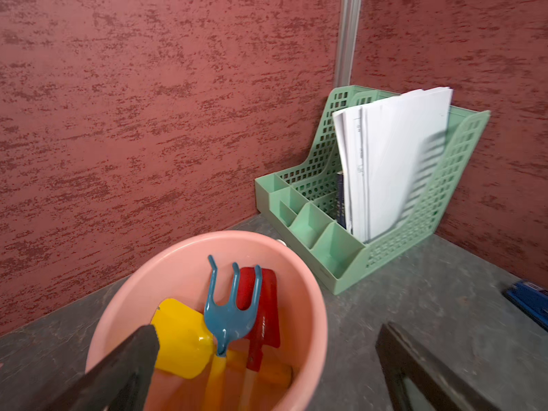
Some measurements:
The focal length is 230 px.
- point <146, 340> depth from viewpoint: 8.7 cm
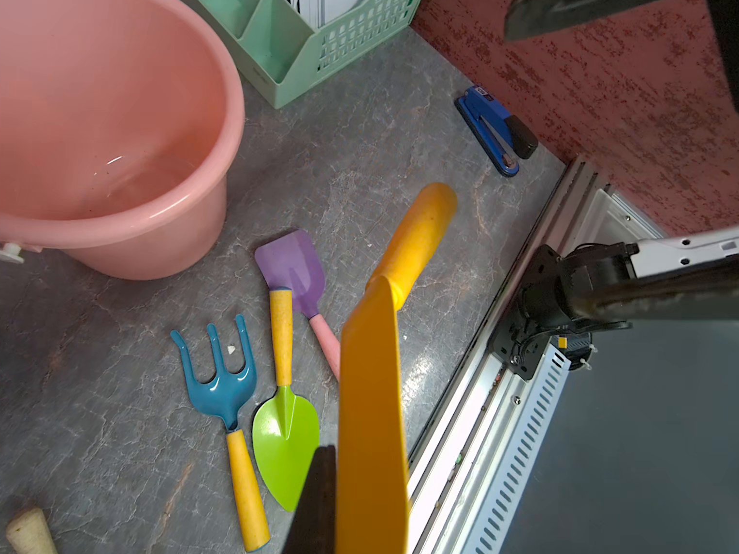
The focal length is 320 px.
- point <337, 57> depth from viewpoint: 49.8 cm
